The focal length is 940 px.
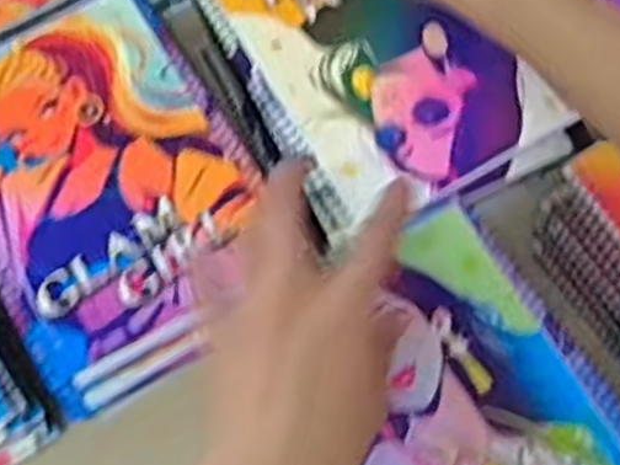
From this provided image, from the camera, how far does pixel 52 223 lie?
530 mm

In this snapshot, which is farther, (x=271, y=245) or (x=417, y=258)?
(x=417, y=258)

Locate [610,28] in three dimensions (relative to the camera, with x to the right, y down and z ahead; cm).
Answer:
(12.5, -8.4, 38.9)

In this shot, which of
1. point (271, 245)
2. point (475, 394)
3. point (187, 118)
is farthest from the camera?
point (187, 118)

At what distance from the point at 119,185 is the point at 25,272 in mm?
71

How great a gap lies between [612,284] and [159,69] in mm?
299

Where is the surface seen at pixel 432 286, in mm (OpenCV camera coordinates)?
(67, 30, 513)

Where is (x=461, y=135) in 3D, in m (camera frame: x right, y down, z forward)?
(0.087, -0.055, 0.539)

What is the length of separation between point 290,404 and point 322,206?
0.633 ft

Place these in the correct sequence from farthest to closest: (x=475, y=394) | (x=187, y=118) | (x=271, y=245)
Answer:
(x=187, y=118) → (x=475, y=394) → (x=271, y=245)

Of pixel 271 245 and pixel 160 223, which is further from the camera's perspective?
pixel 160 223

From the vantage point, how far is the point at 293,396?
364 millimetres

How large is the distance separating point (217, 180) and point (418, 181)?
0.114 m

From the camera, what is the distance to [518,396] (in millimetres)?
495

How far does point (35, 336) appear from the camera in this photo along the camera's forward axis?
0.508m

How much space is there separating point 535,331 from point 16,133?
0.316 m

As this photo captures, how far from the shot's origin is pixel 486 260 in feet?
1.718

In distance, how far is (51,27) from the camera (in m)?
0.576

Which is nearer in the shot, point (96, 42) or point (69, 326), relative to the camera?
point (69, 326)

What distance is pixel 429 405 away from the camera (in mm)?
491

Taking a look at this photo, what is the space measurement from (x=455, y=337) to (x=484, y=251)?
54 mm

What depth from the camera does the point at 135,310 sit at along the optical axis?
20.22 inches

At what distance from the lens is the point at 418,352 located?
19.70 inches
